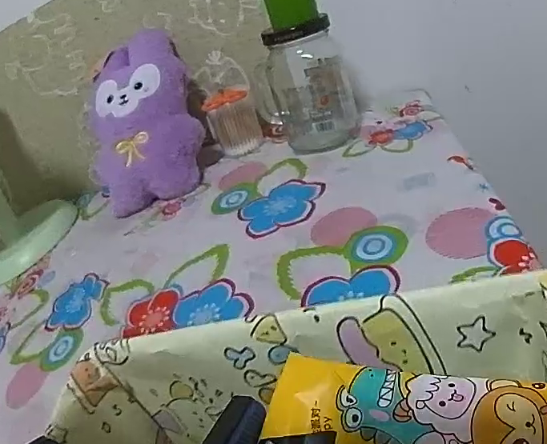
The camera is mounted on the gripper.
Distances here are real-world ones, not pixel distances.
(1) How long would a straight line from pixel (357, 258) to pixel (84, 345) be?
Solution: approx. 24.1cm
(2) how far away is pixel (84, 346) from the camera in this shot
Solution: approx. 39.0cm
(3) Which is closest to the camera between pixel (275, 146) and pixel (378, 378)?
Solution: pixel (378, 378)
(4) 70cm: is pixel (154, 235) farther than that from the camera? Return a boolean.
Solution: false
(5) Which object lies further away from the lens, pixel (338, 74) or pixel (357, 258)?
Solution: pixel (338, 74)
